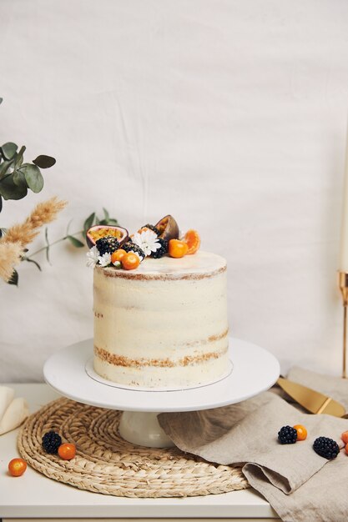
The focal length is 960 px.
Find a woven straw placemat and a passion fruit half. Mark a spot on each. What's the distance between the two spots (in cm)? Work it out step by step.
Woven straw placemat: at (118, 457), depth ≈ 111.3 cm
Passion fruit half: at (104, 233), depth ≈ 123.2 cm
Difference across the image ≈ 26.6 cm
Depth difference = 123.2 - 111.3 = 11.9 cm
Distance = sqrt(difference across the image^2 + depth difference^2) = sqrt(26.6^2 + 11.9^2) = 29.1 cm
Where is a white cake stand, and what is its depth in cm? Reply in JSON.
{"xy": [155, 401], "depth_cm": 106.5}
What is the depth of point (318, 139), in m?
1.341
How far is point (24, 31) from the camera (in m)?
1.310
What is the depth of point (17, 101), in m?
1.326
